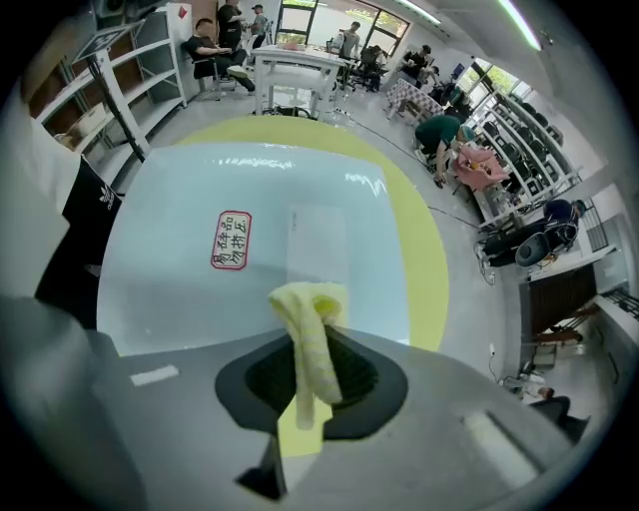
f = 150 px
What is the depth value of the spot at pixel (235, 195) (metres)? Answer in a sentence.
It's about 0.128 meters away.
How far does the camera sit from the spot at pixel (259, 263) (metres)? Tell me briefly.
Roughly 0.117 meters.
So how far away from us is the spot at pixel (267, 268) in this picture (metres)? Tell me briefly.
Approximately 0.118 meters.
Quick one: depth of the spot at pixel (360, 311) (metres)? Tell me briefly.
Maybe 0.124 meters.
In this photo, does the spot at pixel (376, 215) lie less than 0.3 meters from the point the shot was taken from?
yes
